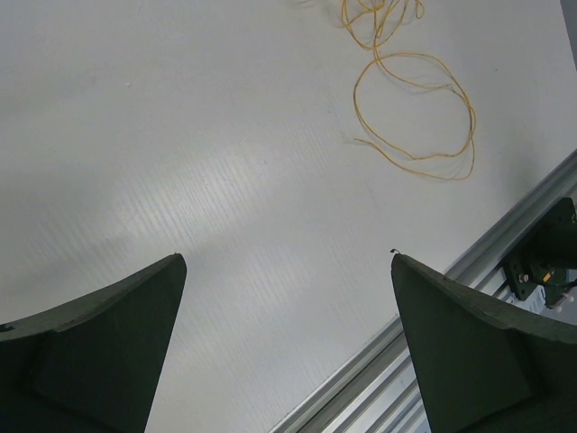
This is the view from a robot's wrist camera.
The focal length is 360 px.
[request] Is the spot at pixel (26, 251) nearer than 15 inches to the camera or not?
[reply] Yes
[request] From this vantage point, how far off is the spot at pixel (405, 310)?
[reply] 5.2 inches
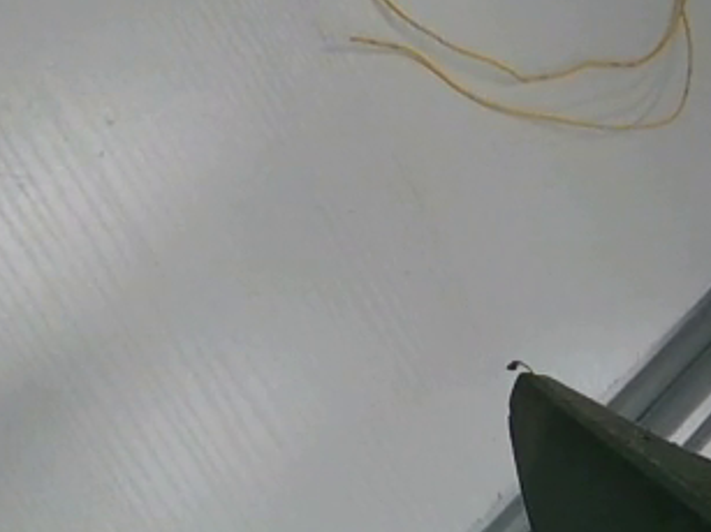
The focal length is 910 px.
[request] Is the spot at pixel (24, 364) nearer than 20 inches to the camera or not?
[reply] Yes
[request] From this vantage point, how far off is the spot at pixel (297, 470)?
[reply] 12.6 inches
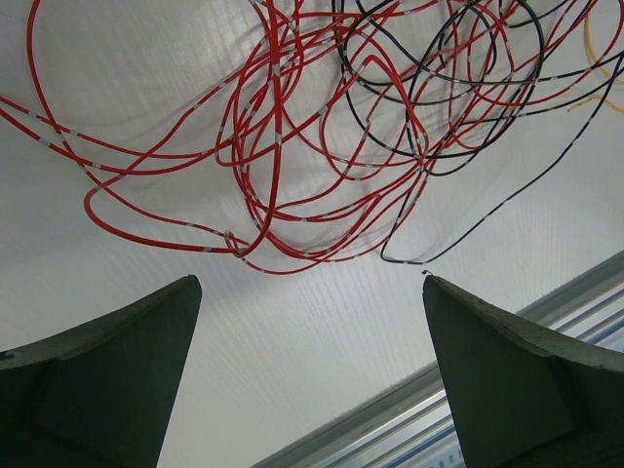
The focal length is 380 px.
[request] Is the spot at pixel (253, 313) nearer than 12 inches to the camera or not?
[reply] Yes
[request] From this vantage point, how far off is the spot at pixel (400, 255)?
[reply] 9.4 inches
